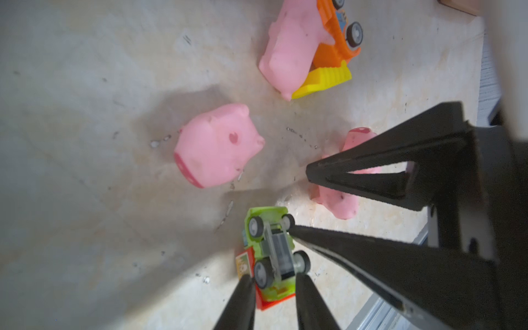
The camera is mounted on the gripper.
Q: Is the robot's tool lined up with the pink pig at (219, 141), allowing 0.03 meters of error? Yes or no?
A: No.
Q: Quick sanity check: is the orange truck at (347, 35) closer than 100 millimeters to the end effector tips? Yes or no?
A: No.
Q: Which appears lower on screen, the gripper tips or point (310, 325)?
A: Point (310, 325).
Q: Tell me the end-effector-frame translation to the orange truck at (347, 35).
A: 0.049 meters right, 0.107 meters up, 0.075 meters forward.
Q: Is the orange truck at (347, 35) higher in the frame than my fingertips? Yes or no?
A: Yes.
